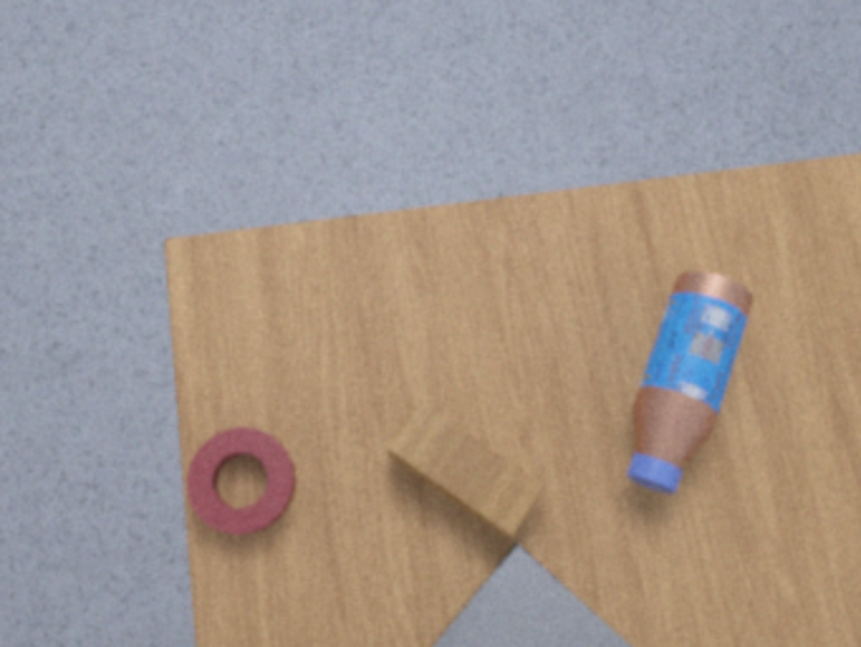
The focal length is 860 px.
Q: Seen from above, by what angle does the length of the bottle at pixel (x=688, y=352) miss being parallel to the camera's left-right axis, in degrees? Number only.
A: 68
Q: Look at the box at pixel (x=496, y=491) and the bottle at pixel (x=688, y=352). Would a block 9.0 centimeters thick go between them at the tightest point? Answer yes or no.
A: No
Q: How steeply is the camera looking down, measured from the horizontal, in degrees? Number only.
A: 76
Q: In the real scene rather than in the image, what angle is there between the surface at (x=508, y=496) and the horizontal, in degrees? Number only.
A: 0
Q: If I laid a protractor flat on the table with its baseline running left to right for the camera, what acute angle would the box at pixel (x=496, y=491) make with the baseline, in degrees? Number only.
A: 35
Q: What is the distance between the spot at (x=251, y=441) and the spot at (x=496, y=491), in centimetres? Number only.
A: 14.7
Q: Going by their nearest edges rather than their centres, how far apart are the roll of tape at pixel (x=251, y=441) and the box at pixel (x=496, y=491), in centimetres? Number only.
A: 5.6
